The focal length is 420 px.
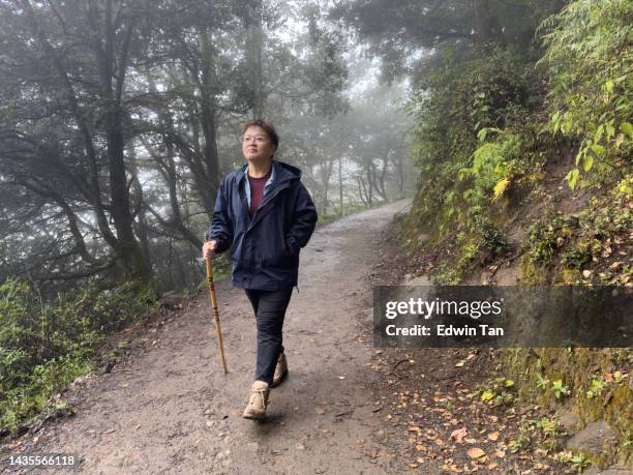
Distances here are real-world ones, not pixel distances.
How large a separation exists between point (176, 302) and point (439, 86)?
7064 millimetres

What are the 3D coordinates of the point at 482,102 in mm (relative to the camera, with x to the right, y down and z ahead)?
(2949, -2389, 7492)

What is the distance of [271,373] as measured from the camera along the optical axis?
3.71 meters

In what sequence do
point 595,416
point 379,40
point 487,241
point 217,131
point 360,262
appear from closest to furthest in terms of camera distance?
point 595,416
point 487,241
point 360,262
point 379,40
point 217,131

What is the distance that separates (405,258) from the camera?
27.7 feet

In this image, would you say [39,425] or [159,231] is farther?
[159,231]

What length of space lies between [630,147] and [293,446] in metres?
4.10

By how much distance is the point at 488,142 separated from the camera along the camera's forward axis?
7.07 meters

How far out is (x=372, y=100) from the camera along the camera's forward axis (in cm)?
3731

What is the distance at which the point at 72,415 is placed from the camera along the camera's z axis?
4273mm

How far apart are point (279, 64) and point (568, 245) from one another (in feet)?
60.8

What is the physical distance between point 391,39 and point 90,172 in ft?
36.1

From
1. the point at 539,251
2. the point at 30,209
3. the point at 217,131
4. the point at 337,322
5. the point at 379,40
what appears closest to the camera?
the point at 539,251

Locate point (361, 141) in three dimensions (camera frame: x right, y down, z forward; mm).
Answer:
(3631, -7762, 34031)

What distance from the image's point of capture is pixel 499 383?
3.71 metres

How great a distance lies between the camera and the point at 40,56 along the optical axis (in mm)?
9781

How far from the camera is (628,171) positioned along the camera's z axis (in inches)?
158

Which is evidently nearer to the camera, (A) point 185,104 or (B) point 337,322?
(B) point 337,322

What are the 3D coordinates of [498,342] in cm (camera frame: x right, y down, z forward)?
(177, 102, 411)

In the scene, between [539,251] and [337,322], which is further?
[337,322]

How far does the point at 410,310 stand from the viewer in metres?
5.62

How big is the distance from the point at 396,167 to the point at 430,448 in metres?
34.4

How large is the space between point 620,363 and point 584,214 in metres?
1.65
